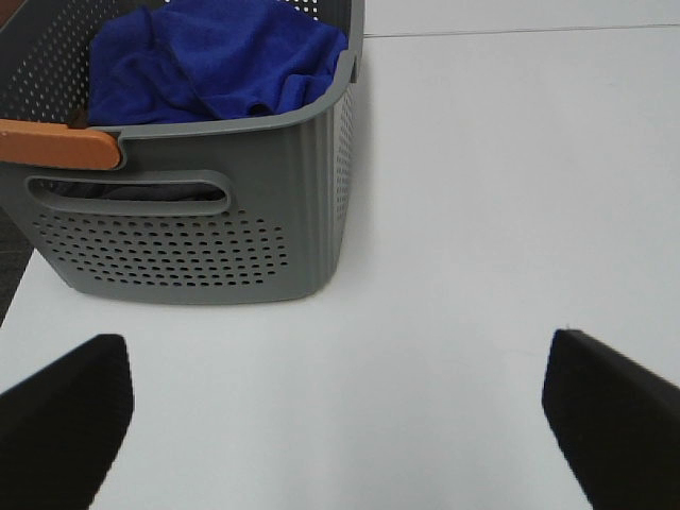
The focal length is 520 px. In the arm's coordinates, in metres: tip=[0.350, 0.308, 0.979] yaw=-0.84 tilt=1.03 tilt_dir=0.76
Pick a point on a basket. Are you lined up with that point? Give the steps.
Basket: pixel (191, 245)
Spot straight below the gripper: below the image
Gap right in the image ≈ -0.102 m
Gap up in the image ≈ 0.162 m
Image right, in the arm's axes = (cos(yaw), sin(yaw)) = (cos(-0.84), sin(-0.84)) = (0.667, -0.745)
Image up, in the arm's axes = (-sin(yaw), cos(yaw)) = (0.745, 0.667)
Move = gap right × image right + gap up × image up = -0.102 × (0.667, -0.745) + 0.162 × (0.745, 0.667) = (0.053, 0.184) m
Goal = tip + move = (0.350, 0.308) + (0.053, 0.184) = (0.403, 0.492) m
Distance to move = √(0.053² + 0.184²) = 0.191 m
Lined up (within 0.02 m)? 0.191 ≥ 0.02, so no
